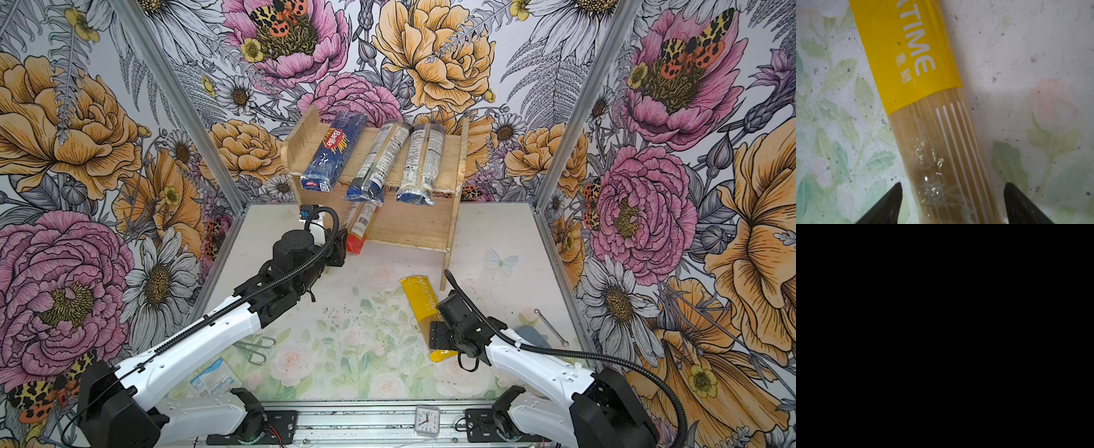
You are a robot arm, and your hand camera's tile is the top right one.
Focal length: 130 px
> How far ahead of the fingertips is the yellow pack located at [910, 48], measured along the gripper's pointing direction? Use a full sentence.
The fingertips would come level with the yellow pack located at [910, 48] after a forward move of 0.046m.
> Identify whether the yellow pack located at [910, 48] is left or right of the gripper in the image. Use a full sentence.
To grasp the yellow pack located at [910, 48], the jaws have to slide left.
